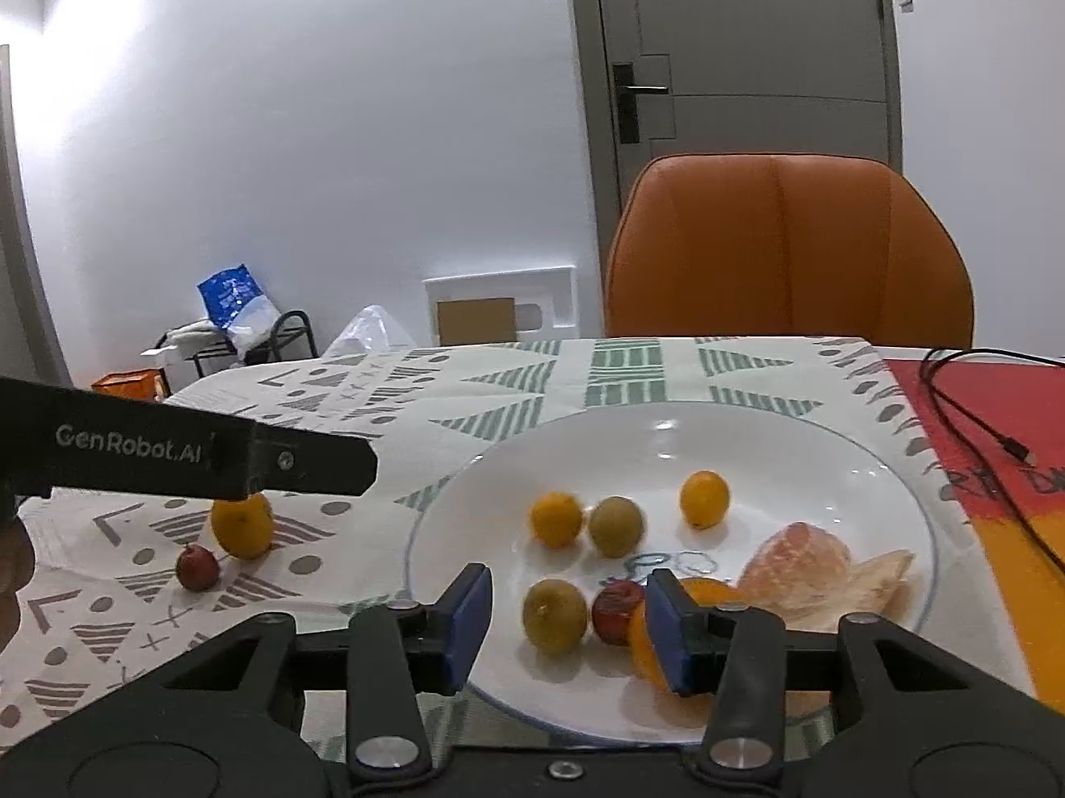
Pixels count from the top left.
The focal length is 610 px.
The small round orange fruit near (557, 518) is approximately 2.4cm in width.
Measured from the camera, the closer of the cloth near (185, 669) and the small round orange fruit near (557, 518) is the cloth.
In reality, the dull yellow-green round fruit near (615, 526) is 2.6cm wide.
The distance from the camera to the dull yellow-green round fruit near (615, 526) is 25.7cm.
As the crow flies, the small round orange fruit near (557, 518) to the small dark red fruit near (615, 609) is 5.9cm.
Out of the round white ceramic plate near (856, 460) and the small dark red fruit near (615, 609), closest to the camera is the small dark red fruit.
